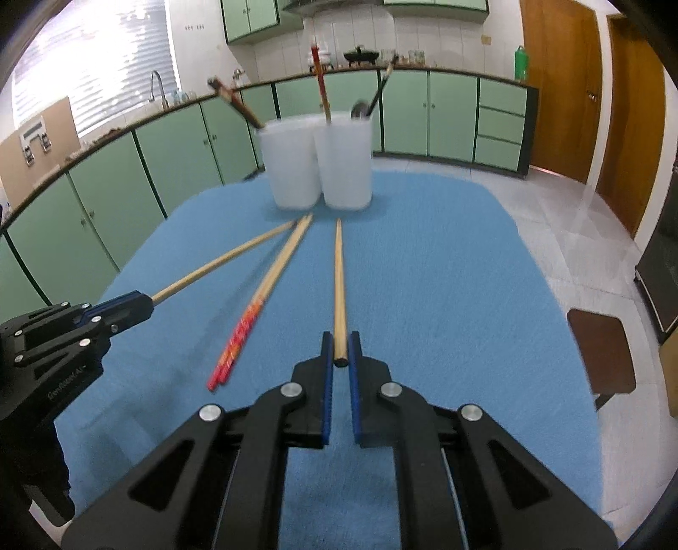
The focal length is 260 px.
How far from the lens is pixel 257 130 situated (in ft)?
0.925

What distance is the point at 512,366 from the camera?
0.160 meters

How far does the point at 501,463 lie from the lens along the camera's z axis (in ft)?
0.145

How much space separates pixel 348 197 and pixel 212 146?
1.551 meters

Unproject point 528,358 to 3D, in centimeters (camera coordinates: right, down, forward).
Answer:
(15.1, 6.6, 16.1)

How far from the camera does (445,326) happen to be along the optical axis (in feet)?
0.646

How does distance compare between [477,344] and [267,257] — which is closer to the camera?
[477,344]

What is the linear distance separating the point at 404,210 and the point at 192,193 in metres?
1.519

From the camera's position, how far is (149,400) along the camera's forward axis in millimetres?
162

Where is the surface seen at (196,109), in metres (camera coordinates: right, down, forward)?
(-0.885, -1.030, 1.168)

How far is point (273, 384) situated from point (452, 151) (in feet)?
6.703

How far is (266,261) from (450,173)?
1770mm

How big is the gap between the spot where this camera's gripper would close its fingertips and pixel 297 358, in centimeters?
7.5

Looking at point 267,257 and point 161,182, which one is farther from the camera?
point 161,182

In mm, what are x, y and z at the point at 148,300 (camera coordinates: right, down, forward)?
(-132, 16, 142)

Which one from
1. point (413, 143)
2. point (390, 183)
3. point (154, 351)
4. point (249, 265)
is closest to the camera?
point (154, 351)

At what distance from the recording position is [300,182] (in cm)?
33.3

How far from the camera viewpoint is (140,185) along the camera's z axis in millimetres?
1036

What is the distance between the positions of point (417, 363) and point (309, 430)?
135 mm

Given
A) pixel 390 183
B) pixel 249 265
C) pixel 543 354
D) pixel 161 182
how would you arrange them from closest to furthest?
pixel 543 354
pixel 249 265
pixel 390 183
pixel 161 182

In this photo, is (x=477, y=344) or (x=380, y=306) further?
(x=380, y=306)

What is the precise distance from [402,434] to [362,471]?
0.346ft

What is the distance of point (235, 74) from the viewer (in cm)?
177.3

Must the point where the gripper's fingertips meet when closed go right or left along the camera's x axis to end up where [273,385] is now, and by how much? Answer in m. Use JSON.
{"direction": "left", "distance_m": 0.050}

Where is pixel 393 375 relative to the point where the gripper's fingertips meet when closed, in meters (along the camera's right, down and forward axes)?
(0.036, 0.034, 0.043)

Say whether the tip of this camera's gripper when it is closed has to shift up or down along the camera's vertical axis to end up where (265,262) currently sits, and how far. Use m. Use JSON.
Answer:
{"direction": "up", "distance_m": 0.052}

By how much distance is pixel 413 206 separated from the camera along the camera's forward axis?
1.107 ft
